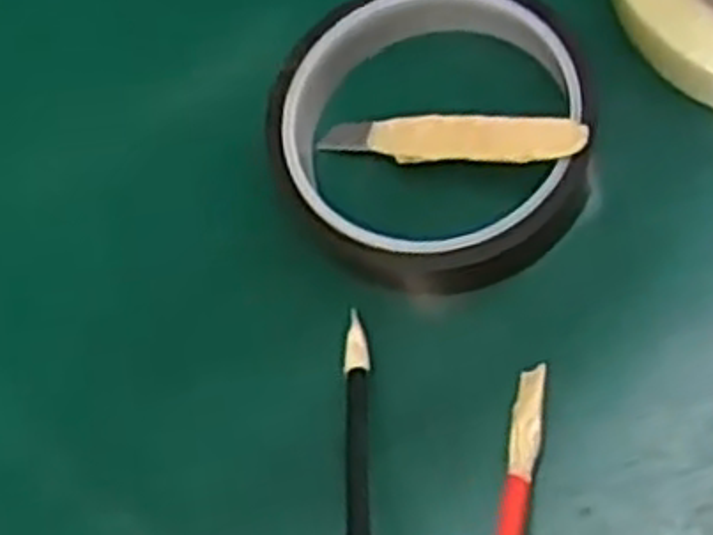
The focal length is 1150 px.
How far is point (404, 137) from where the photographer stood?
0.33 m

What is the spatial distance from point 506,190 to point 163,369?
107mm

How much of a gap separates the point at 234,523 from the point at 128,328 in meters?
0.07

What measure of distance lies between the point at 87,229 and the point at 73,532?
0.294 feet

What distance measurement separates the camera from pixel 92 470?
1.075 feet

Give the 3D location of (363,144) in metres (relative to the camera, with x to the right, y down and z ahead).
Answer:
(0.002, -0.035, 0.335)

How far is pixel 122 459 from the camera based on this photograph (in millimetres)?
328

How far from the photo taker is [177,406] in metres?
0.33

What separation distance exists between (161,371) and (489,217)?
0.10 meters

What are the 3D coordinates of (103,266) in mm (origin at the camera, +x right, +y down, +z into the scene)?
(-72, -1, 356)

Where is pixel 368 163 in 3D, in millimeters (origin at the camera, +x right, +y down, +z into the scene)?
(4, -30, 333)

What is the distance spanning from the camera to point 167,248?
355mm

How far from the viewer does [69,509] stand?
325 mm

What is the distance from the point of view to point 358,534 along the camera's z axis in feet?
0.88

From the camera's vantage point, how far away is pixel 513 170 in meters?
0.31

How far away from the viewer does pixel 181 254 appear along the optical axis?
1.160 feet
